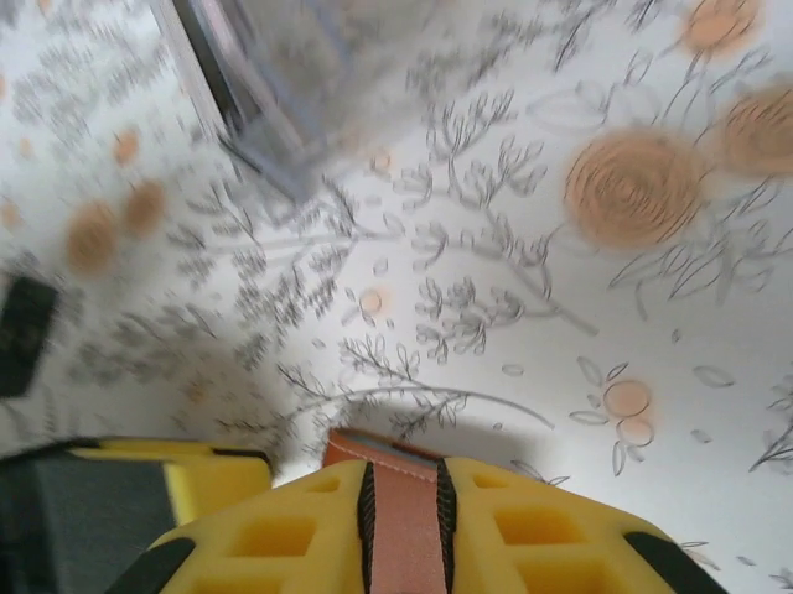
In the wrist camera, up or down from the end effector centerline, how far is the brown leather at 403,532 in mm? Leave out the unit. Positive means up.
-73
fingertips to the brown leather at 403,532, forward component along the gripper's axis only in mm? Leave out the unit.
47
